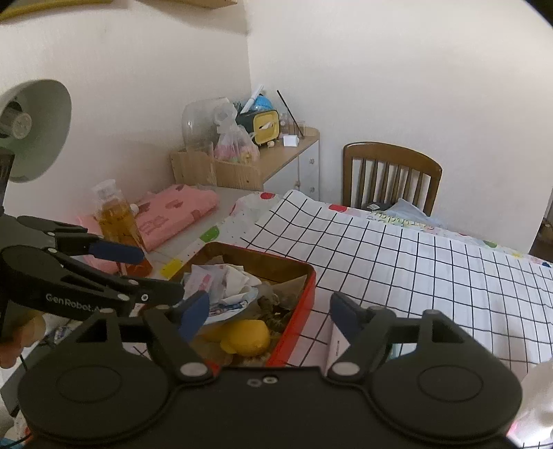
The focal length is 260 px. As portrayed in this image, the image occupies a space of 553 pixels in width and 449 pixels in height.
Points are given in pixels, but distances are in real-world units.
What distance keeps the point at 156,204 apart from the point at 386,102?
3.262ft

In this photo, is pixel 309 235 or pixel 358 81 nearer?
pixel 309 235

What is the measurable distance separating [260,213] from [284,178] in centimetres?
29.6

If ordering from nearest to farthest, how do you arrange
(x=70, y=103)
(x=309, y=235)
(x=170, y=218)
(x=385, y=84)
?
(x=70, y=103) → (x=309, y=235) → (x=170, y=218) → (x=385, y=84)

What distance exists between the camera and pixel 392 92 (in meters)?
0.895

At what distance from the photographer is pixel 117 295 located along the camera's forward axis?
0.125m

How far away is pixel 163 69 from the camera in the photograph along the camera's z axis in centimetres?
67.3

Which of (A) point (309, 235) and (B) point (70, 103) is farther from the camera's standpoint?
(A) point (309, 235)

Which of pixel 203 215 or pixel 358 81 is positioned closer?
pixel 203 215

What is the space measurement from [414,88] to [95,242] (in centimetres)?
118.2

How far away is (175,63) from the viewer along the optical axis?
706 millimetres

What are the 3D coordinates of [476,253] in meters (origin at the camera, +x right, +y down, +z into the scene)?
(0.429, 0.036, 0.412)

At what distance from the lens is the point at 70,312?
0.331 feet

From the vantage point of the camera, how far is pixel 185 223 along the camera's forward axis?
22.24 inches

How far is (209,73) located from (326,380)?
110.2 centimetres

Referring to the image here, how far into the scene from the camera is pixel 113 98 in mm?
554

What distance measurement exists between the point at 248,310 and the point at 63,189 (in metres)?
0.589

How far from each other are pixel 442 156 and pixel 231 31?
111.3 cm

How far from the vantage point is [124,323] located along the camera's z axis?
0.075 meters

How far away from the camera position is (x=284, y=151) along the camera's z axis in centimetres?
93.7

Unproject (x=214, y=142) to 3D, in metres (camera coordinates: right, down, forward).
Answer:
(-0.185, -0.299, 0.769)

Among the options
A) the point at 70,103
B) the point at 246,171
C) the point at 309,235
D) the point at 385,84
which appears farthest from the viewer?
the point at 385,84

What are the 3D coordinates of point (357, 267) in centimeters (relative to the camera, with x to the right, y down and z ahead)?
(14.8, 5.4, 42.6)
